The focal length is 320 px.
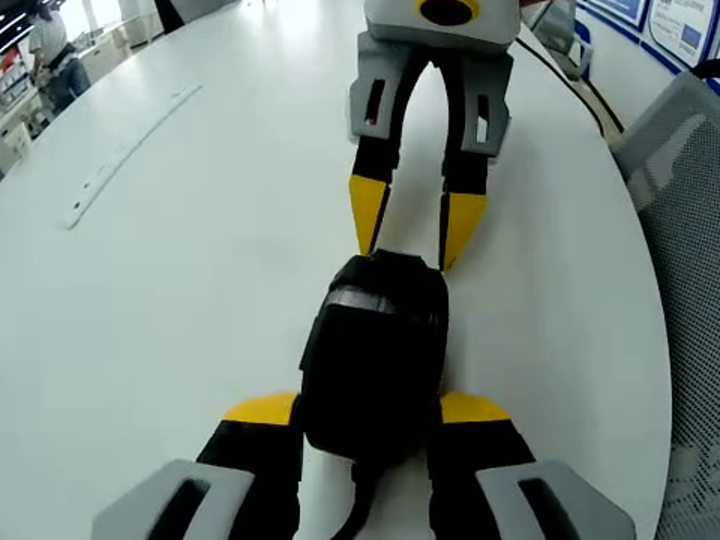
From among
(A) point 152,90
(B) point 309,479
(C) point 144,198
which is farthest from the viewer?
(A) point 152,90

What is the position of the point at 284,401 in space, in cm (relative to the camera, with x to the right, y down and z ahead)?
(-2.5, 4.3, 9.7)

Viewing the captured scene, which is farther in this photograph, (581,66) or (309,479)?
(581,66)

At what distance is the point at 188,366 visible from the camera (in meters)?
0.17

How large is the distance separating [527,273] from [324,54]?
1.458 feet

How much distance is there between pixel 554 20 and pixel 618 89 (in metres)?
0.88

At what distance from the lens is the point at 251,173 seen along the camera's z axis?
0.869 feet

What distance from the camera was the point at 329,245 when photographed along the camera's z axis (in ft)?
0.72

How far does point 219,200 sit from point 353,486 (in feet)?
0.77

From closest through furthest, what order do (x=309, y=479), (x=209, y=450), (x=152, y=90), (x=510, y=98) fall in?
(x=209, y=450)
(x=309, y=479)
(x=510, y=98)
(x=152, y=90)

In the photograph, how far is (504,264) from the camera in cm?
20.4

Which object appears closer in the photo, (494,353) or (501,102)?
(501,102)

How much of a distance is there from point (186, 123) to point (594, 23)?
3261mm

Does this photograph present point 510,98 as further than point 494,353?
Yes

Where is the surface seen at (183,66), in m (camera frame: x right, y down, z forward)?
(-0.368, -0.402, 0.475)

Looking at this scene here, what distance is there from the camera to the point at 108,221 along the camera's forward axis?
0.814ft

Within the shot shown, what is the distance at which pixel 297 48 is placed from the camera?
448 mm

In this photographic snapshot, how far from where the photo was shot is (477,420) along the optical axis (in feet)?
0.27

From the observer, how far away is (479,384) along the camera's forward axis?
16.5 cm

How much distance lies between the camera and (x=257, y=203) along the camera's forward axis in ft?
0.80

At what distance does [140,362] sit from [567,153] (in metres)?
0.43

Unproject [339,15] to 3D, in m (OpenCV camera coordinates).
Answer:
(-0.059, -0.610, 0.586)

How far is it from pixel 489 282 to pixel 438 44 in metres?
0.15
